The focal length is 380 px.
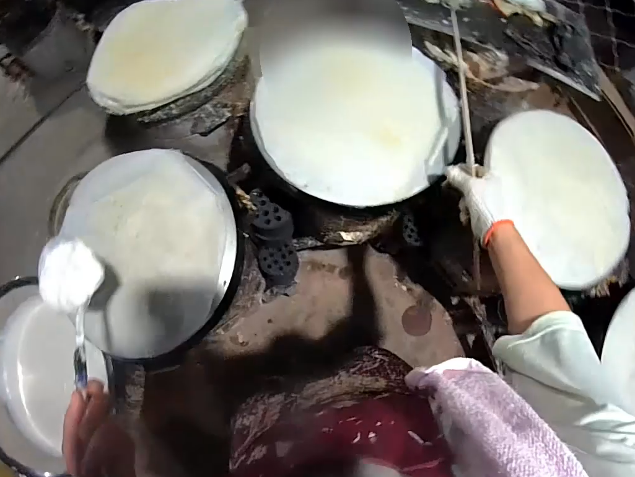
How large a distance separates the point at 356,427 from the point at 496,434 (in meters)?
0.13

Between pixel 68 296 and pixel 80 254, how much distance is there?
0.05 m

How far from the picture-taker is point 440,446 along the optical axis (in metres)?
0.25

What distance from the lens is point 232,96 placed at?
909 millimetres

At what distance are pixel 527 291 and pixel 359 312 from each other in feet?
3.29

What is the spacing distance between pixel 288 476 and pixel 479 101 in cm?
91.7

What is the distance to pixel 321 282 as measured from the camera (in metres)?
1.35

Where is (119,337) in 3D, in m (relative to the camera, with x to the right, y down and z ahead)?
(-0.364, 0.164, 0.610)

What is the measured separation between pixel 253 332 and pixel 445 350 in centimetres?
74.2

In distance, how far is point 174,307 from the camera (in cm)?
61.5

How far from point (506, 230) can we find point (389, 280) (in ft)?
3.10

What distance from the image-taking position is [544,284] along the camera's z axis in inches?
16.27

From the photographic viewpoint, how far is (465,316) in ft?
4.20

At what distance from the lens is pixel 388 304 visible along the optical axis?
4.589 ft

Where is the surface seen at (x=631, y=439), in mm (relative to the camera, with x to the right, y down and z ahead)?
(228, 129, 174)

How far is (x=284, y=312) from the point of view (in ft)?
4.37

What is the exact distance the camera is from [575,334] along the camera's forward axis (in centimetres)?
34.1

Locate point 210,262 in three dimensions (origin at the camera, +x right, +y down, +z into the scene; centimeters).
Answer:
(-18.0, 3.6, 62.5)
